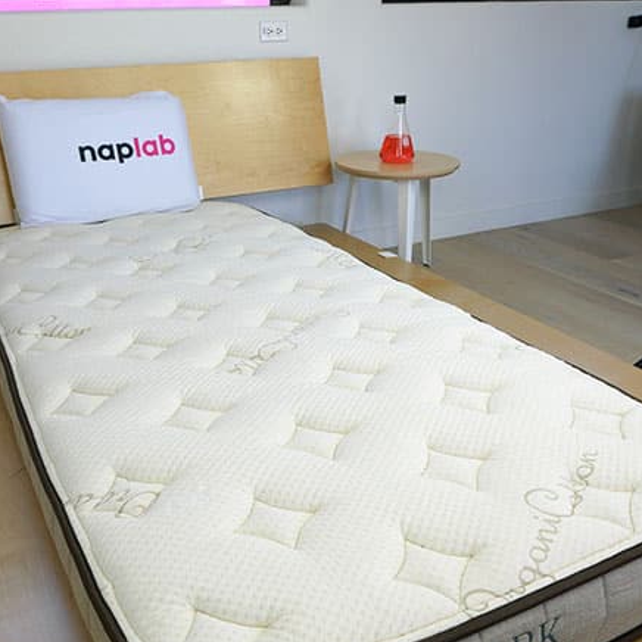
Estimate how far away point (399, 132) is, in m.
2.738
